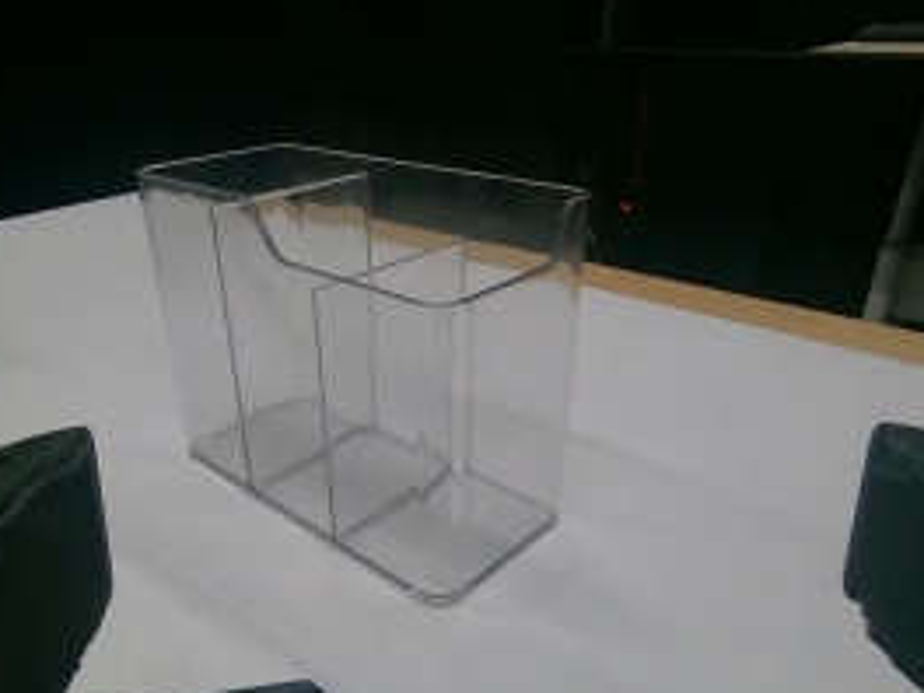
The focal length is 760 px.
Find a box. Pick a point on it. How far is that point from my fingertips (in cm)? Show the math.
Where the fingertips would meet: at (468, 446), depth: about 11.2 cm
Box: at (428, 421), depth: about 18.0 cm
Forward = object depth - fingertip depth = 18.0 - 11.2 = 6.8 cm
Right of the fingertips: about -0.4 cm
Down from the fingertips: about -0.2 cm
Total distance = sqrt(forward^2 + right^2 + down^2) = sqrt(6.8^2 + (-0.4)^2 + (-0.2)^2) = 6.8 cm
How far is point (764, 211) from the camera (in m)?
1.561
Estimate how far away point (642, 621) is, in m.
0.201
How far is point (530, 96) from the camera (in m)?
1.681
